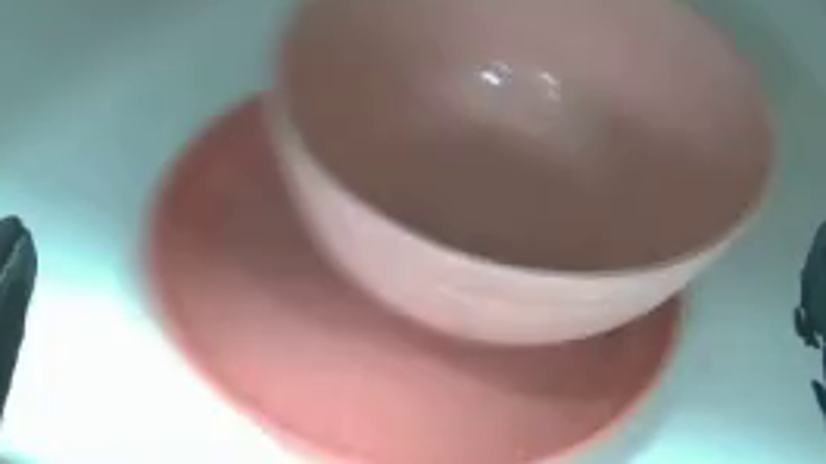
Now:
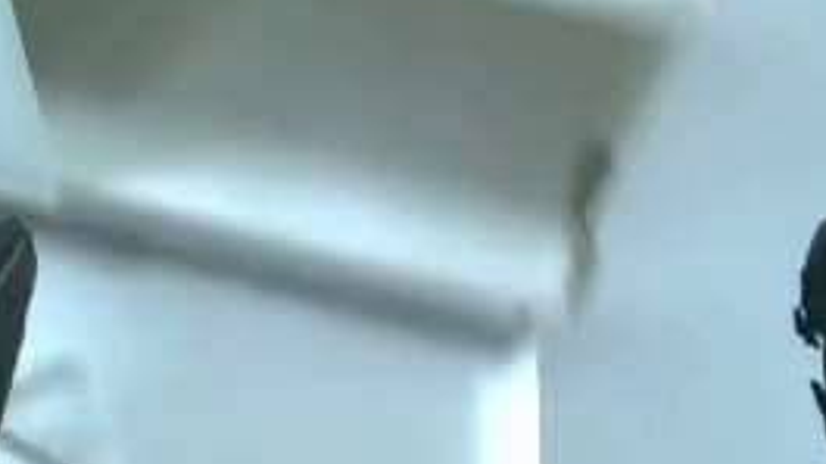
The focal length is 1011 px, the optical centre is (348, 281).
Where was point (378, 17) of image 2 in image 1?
hidden
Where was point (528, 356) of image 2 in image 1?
out of view
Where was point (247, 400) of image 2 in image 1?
out of view
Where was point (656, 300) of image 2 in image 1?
out of view
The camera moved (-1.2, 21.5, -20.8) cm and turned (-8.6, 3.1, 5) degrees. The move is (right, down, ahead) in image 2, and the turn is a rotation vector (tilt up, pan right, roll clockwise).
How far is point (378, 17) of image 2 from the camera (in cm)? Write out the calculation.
In image 1: hidden, so can't triangulate
Depth by eye ≈ 78.1 cm
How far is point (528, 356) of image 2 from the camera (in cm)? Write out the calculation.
In image 1: out of view, so can't triangulate
Depth by eye ≈ 79.4 cm
